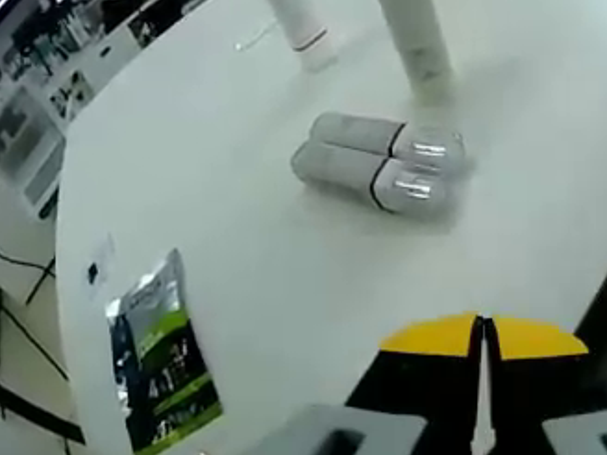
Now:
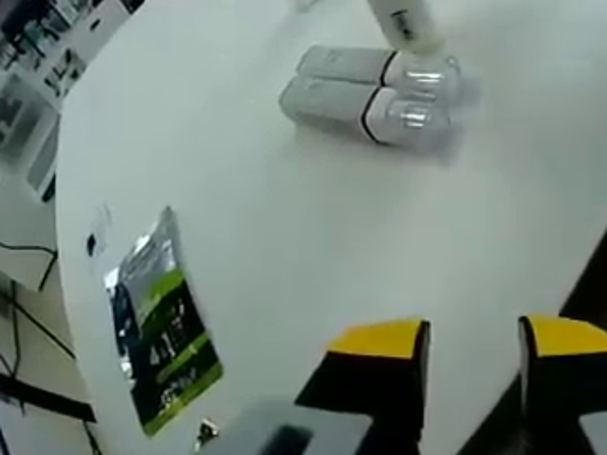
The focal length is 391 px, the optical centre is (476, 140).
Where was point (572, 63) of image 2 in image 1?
[569, 141]
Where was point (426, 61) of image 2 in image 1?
[433, 135]
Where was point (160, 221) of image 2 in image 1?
[166, 261]
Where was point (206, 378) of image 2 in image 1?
[205, 414]
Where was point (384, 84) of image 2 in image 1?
[391, 155]
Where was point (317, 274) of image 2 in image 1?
[321, 328]
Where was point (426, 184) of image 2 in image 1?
[428, 251]
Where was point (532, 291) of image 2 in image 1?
hidden
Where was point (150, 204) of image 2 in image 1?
[157, 244]
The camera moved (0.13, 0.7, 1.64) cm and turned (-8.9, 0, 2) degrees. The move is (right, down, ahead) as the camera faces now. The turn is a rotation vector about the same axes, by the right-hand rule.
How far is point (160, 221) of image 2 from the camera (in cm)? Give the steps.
In image 1: (166, 261)
Lens distortion: too large to triangulate
Estimated depth ≈ 24.2 cm
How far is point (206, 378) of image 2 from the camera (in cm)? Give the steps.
In image 1: (205, 414)
Lens distortion: too large to triangulate
Estimated depth ≈ 16.3 cm
